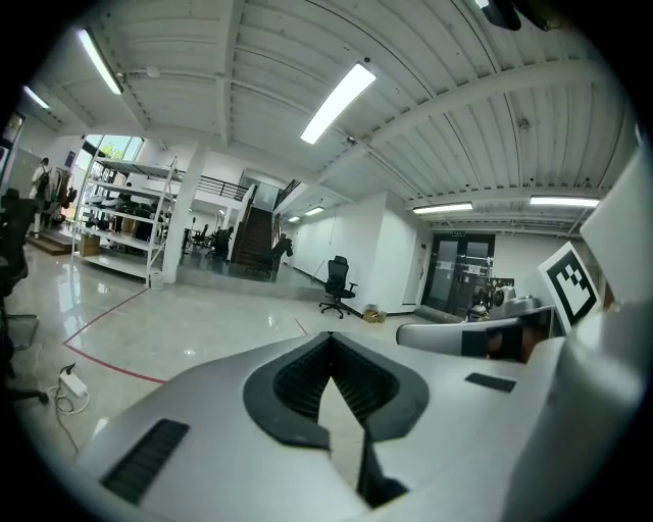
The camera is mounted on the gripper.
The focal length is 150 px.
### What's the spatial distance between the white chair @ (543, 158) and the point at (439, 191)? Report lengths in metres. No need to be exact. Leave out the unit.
not visible

### Is it the point at (211, 330) or the black office chair @ (336, 285) that's farther from the camera?
black office chair @ (336, 285)

### The point at (273, 297) — depth? Report lengths in metres. No need to be exact. Leave out the unit.
3.0

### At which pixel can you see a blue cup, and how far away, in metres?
blue cup not found

